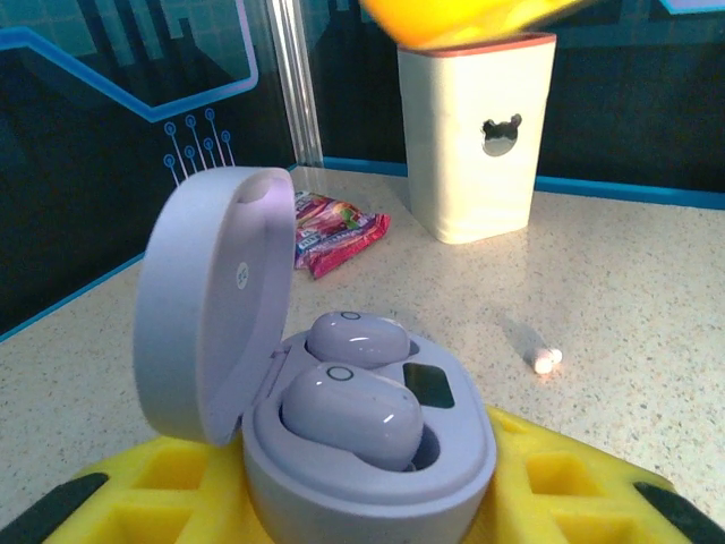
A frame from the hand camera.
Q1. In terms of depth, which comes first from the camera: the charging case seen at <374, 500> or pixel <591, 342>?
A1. the charging case seen at <374, 500>

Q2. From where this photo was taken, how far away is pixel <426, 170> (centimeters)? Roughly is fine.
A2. 49 centimeters

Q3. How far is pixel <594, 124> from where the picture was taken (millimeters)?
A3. 591 millimeters

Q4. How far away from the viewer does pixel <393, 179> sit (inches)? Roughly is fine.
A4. 27 inches

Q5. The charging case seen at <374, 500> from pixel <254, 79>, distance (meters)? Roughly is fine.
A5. 0.76 meters

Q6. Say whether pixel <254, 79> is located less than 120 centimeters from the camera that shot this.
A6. yes

